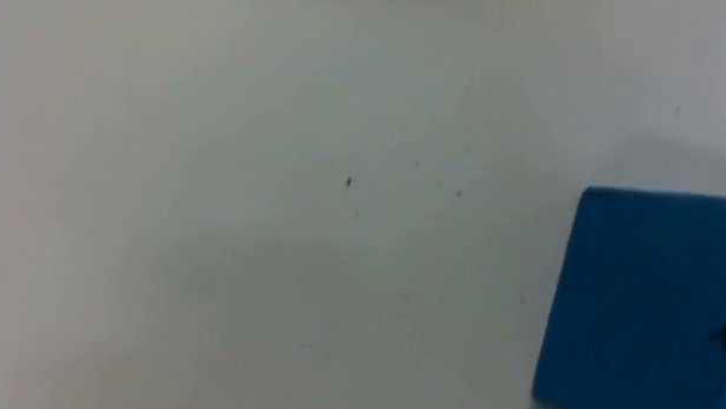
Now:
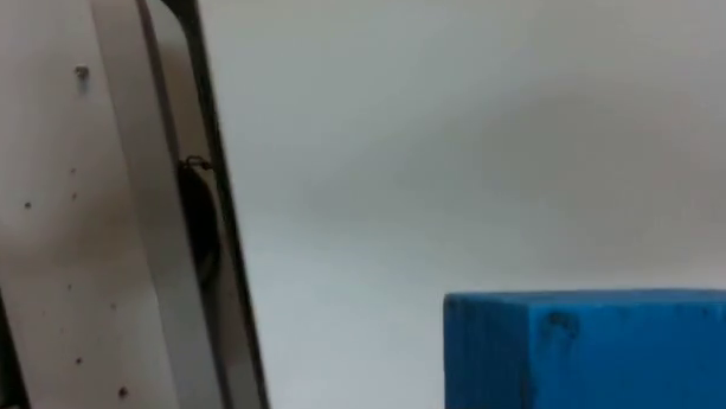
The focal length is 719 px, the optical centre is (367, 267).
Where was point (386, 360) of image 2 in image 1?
out of view
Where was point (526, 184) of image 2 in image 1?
out of view
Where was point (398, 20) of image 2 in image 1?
out of view
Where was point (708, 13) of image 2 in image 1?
out of view
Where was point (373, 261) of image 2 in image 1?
out of view
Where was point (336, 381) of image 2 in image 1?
out of view
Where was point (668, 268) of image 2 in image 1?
out of view
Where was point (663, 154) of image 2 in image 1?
out of view
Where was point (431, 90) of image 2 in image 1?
out of view
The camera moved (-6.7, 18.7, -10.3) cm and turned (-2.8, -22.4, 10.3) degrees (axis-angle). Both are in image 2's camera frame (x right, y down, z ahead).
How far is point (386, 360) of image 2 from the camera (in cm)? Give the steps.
In image 1: out of view, so can't triangulate
Estimated depth ≈ 26.7 cm
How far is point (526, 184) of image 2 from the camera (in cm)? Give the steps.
In image 1: out of view, so can't triangulate
Estimated depth ≈ 26.0 cm
